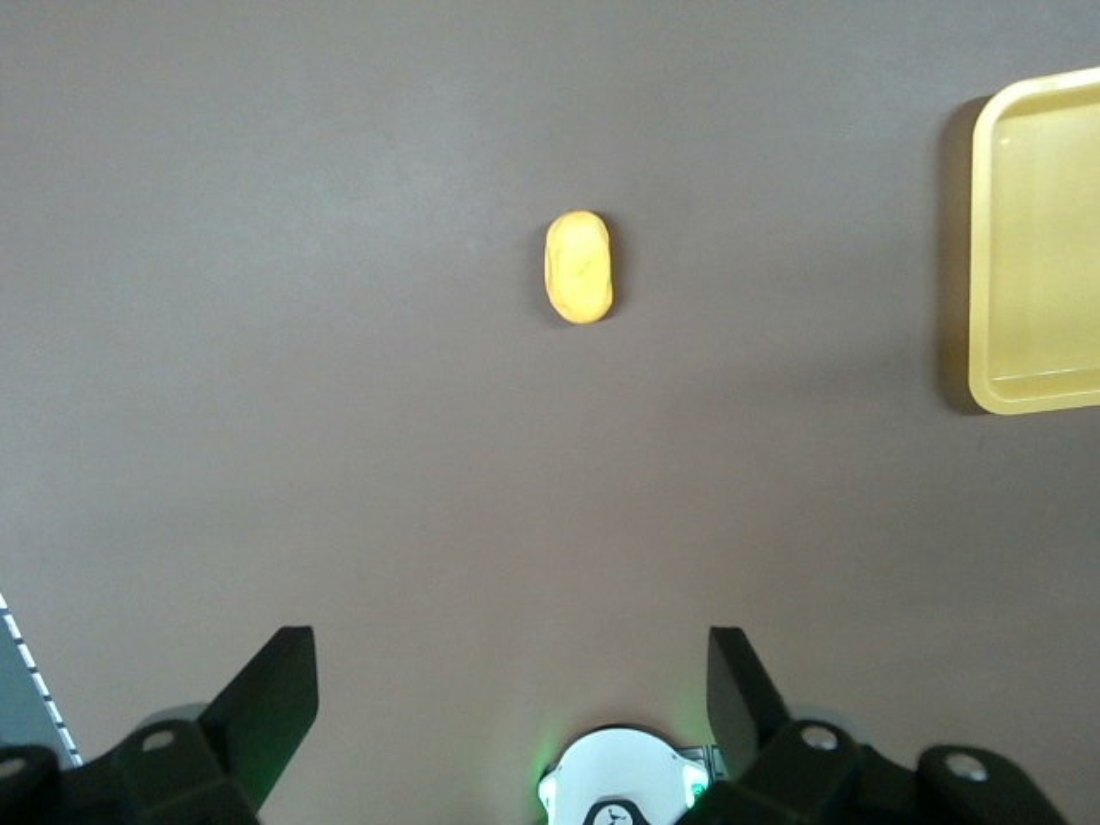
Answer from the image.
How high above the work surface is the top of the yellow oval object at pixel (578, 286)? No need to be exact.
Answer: 0.05 metres
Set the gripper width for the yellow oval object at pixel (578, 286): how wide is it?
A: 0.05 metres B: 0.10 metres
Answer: A
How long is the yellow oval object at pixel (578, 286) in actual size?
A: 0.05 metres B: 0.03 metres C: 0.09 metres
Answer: C
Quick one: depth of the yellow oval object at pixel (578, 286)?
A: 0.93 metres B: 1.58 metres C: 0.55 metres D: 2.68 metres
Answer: C
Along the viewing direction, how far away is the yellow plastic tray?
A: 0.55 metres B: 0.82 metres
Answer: A
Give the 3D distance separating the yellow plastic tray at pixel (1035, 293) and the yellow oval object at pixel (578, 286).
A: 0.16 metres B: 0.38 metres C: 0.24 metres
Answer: B
